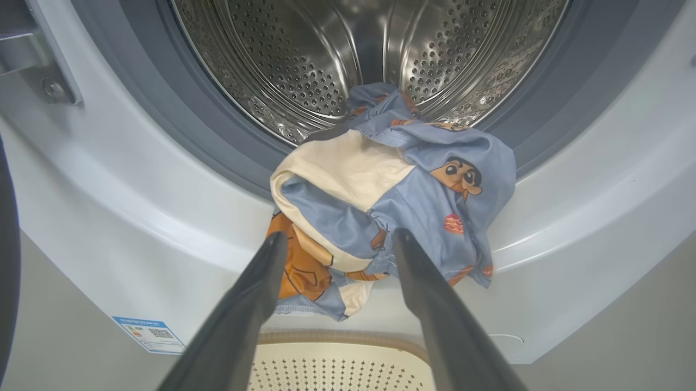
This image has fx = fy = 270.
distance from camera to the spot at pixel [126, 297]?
approx. 268 mm
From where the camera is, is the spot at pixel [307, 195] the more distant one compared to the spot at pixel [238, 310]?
yep
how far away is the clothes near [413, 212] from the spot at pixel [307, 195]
approx. 73 mm
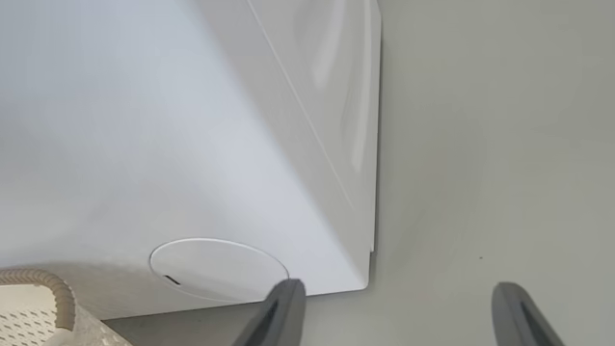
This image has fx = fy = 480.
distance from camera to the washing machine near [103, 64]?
approx. 232 mm
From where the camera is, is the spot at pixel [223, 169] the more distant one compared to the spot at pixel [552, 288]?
nope
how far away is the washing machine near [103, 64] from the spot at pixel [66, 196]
approx. 121 mm
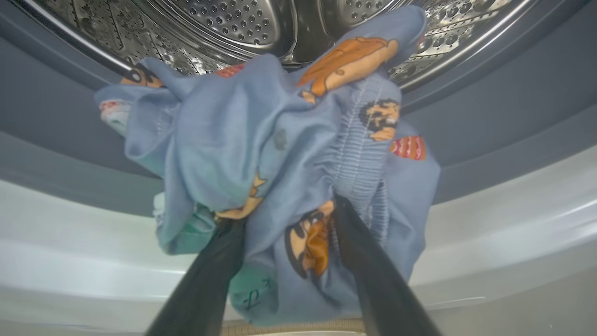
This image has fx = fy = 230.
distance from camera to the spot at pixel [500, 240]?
approx. 126 mm
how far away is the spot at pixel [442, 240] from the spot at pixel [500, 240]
approx. 31 mm
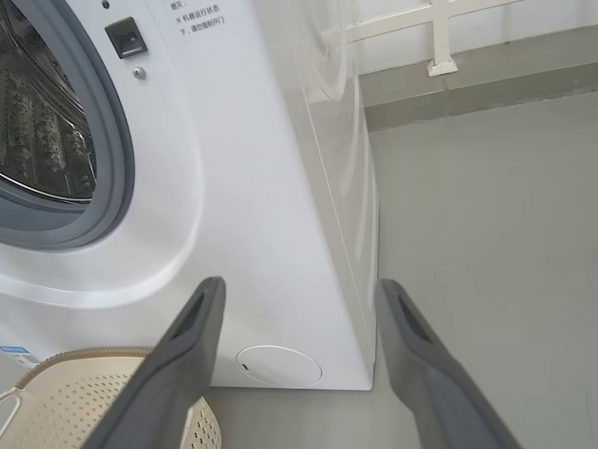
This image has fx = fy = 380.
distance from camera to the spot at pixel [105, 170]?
approx. 311 mm
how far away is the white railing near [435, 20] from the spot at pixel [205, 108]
approx. 819 mm
